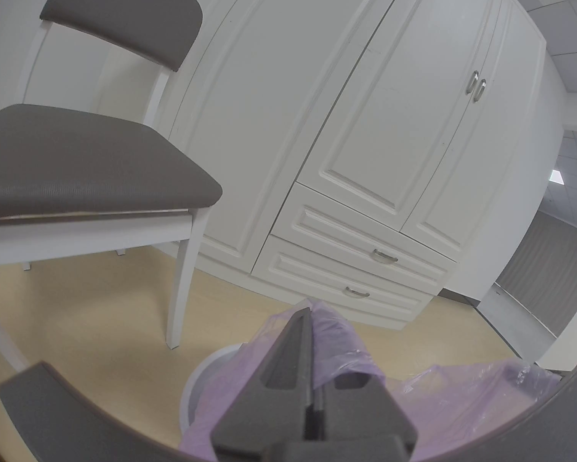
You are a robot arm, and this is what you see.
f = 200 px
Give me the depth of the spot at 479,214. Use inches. 22.9 in
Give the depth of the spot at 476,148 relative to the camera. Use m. 0.476 m
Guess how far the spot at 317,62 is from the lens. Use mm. 412 mm
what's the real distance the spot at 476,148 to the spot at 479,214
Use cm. 27.3 cm
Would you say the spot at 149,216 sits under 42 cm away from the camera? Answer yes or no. Yes
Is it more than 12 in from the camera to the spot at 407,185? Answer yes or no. Yes
